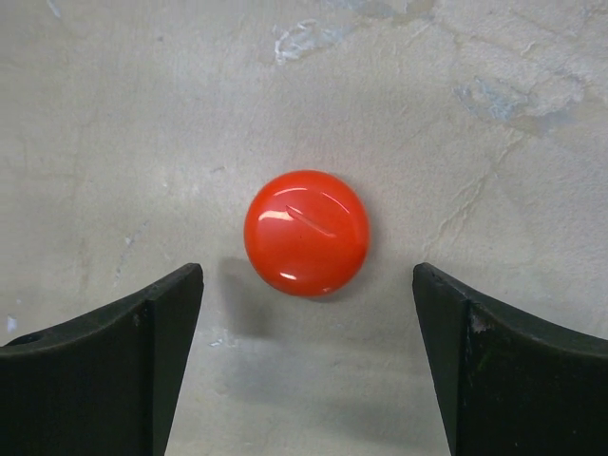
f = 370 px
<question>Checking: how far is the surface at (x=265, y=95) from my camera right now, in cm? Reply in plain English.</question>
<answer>Measured from the camera, the surface at (x=265, y=95) is 15.6 cm away.</answer>
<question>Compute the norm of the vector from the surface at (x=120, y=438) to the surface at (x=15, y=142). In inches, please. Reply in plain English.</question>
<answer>The estimated distance from the surface at (x=15, y=142) to the surface at (x=120, y=438) is 6.2 in.</answer>
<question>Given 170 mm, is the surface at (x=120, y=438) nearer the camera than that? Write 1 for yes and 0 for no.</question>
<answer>1</answer>
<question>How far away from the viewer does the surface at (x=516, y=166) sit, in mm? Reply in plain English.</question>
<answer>The camera sees the surface at (x=516, y=166) at a depth of 144 mm.</answer>
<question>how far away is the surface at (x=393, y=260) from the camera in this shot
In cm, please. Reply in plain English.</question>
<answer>Measured from the camera, the surface at (x=393, y=260) is 15.4 cm away.</answer>
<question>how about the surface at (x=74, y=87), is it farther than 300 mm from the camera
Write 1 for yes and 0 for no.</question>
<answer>0</answer>
